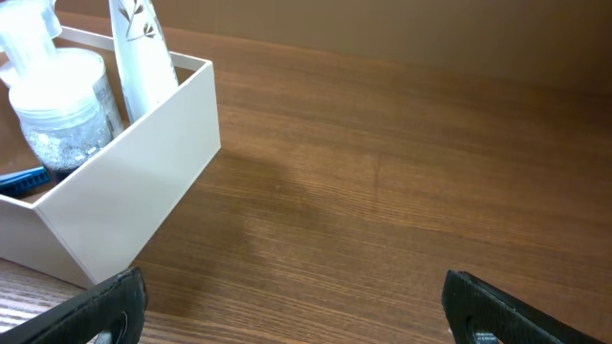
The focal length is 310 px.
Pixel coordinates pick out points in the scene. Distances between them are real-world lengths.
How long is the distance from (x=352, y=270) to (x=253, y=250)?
3.35 inches

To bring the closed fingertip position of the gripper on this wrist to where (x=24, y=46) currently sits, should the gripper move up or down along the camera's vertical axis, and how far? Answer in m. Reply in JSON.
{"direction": "up", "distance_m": 0.102}

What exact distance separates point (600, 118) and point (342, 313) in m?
0.572

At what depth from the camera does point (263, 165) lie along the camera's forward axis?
0.341m

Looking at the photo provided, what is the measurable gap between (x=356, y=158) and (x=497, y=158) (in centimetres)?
19.1

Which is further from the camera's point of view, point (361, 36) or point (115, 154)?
point (361, 36)

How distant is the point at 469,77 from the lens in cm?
56.5

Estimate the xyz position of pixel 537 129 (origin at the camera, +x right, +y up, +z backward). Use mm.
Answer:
(351, 62, -460)

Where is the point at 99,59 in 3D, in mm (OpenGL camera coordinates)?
(-202, 111, -305)

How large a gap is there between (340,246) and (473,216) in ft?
0.494

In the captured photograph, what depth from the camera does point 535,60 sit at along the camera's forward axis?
0.548 metres

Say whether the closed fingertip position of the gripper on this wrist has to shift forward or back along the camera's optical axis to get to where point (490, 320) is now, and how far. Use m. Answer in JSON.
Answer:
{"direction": "back", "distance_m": 0.021}

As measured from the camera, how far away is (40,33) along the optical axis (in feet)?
0.554

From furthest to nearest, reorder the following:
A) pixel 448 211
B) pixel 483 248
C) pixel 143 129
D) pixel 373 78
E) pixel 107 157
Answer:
pixel 373 78 > pixel 448 211 > pixel 483 248 > pixel 143 129 > pixel 107 157

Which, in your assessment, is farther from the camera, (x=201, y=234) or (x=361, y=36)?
(x=361, y=36)

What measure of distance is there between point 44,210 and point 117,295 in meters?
0.117

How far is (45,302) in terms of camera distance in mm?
217

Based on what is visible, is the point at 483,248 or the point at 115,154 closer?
the point at 115,154

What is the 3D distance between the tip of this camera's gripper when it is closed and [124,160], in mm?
166

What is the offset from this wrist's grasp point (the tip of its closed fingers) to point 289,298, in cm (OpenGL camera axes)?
(-1.1, -6.3, -14.3)

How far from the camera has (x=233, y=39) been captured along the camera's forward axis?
575 mm

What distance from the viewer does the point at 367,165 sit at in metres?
0.359

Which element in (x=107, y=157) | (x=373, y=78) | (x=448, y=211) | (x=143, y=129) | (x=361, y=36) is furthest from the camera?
(x=361, y=36)

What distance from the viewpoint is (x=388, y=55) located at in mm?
577

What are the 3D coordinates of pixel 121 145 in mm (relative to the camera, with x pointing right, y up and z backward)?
(-116, 16, -197)

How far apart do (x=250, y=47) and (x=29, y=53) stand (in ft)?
1.391

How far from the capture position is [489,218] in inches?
12.63
